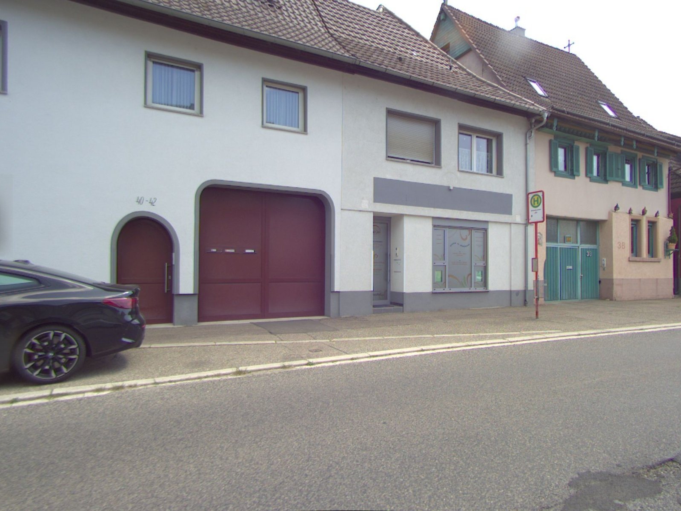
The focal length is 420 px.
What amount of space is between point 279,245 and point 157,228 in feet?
8.97

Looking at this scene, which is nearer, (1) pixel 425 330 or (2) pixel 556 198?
(1) pixel 425 330

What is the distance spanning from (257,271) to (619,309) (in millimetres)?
10171

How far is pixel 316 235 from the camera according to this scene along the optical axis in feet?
34.8

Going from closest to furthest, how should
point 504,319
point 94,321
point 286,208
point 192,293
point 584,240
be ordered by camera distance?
point 94,321 → point 192,293 → point 504,319 → point 286,208 → point 584,240

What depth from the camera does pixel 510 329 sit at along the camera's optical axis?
28.2ft

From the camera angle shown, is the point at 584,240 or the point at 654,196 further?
the point at 654,196

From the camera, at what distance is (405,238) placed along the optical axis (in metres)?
11.5

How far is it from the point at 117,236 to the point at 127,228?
254 mm

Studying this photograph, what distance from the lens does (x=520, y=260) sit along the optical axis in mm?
13474

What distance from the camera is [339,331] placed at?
8237mm

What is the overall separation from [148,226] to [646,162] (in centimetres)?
1907

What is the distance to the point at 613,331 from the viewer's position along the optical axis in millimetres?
8683

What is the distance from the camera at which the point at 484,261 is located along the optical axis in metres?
12.8

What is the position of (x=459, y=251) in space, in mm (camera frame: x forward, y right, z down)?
(12478, 3578, -111)

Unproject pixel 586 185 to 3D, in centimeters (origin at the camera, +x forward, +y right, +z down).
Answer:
(1526, 908, -248)

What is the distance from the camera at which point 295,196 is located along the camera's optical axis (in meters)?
10.4

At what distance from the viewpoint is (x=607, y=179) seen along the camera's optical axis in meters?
15.9

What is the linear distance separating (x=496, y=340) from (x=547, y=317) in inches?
139

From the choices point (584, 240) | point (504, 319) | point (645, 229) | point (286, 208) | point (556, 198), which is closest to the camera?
point (504, 319)

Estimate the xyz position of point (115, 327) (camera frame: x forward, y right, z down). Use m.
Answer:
(5.25, -2.78, 0.85)

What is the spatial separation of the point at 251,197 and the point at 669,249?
18.3 meters

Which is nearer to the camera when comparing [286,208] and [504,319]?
[504,319]
